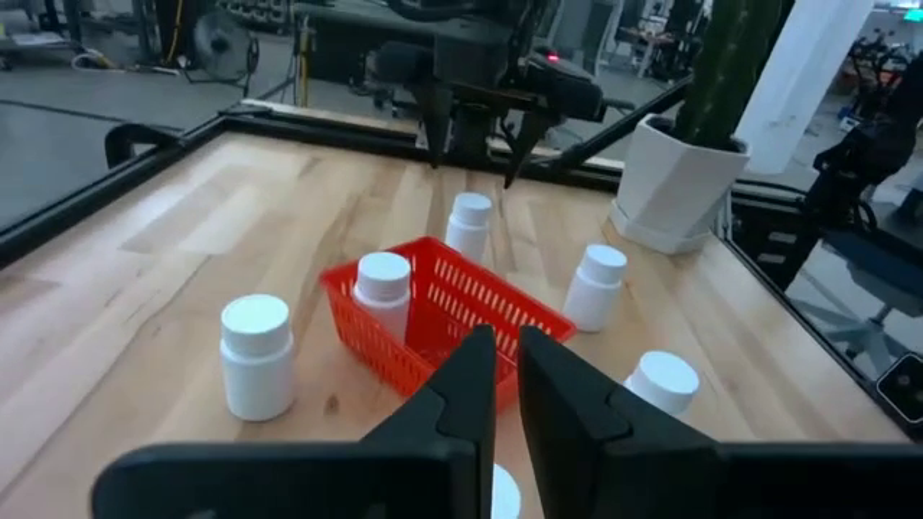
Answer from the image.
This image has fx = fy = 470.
[request] Suppose the image were accidentally flipped horizontally. Would the bottle at x=257, y=352 then show up to the right or left of the cap at x=661, y=381?
A. right B. left
[reply] A. right
[request] Would 'it's to the right of the bottle at x=257, y=352' be a correct hint for locating the cap at x=661, y=381 in this photo?
A. no B. yes
[reply] B. yes
